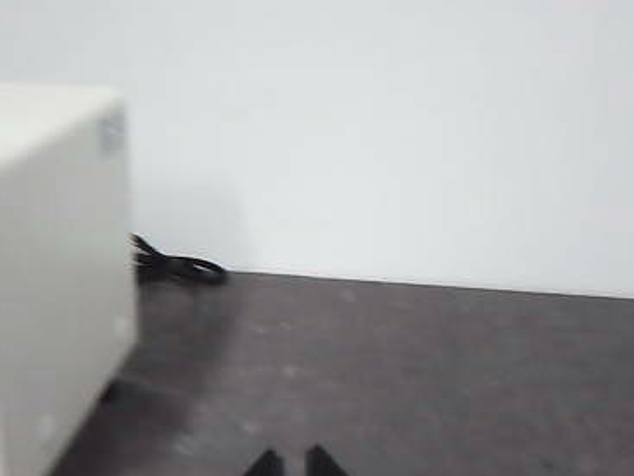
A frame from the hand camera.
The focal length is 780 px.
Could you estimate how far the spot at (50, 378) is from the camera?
Somewhere near 15.2 inches.
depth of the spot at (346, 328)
Around 25.4 inches.
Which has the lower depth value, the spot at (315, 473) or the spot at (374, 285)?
Going with the spot at (315, 473).
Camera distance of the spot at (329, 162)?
Around 27.9 inches.
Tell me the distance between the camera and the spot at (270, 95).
The spot at (270, 95) sits about 27.3 inches away.
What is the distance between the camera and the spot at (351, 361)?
Roughly 23.3 inches from the viewpoint.
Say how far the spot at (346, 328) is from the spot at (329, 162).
Straight line: 6.2 inches.
